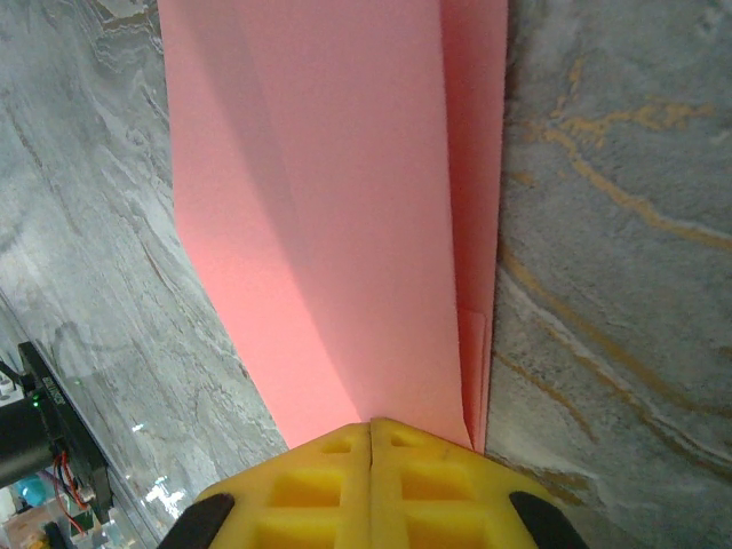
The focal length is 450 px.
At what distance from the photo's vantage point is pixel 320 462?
0.073m

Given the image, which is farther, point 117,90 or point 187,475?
point 187,475

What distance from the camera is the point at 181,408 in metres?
0.177

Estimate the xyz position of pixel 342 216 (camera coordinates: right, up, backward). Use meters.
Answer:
(-0.005, 0.011, -0.085)

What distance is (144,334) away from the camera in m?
0.186

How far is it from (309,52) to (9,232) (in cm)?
39.1

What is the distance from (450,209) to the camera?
67 millimetres

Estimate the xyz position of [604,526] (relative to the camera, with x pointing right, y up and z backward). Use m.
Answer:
(0.035, -0.037, -0.065)

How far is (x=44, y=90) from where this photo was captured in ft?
0.651

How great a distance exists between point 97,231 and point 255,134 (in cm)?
13.6

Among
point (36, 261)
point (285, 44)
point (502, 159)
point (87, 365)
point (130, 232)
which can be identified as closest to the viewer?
point (502, 159)

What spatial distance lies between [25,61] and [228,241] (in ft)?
0.577

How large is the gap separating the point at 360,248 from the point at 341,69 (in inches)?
1.23

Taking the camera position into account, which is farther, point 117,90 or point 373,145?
point 117,90

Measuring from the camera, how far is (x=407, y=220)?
74 millimetres

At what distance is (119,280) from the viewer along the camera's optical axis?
191 mm

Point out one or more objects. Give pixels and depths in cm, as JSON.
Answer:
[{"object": "paper", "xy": [331, 230], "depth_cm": 8.8}]

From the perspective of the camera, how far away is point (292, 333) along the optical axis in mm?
107
